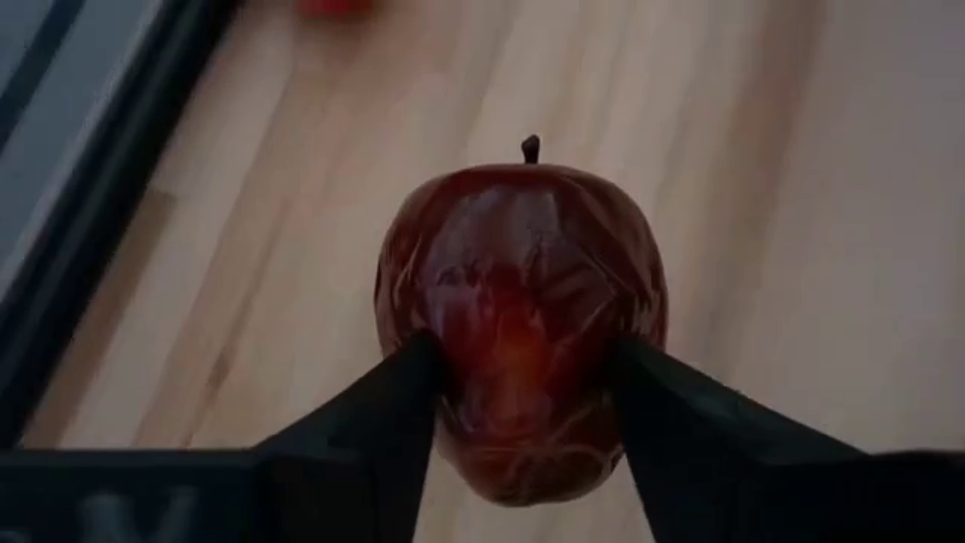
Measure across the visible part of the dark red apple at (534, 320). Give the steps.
Actual size ~ 7.7 cm
Edges: (446, 174), (619, 459)
Size in the image = sqrt((619 - 446)**2 + (459 - 174)**2) = 333 px
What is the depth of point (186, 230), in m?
0.21
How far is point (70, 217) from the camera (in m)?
0.20
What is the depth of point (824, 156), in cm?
22.4
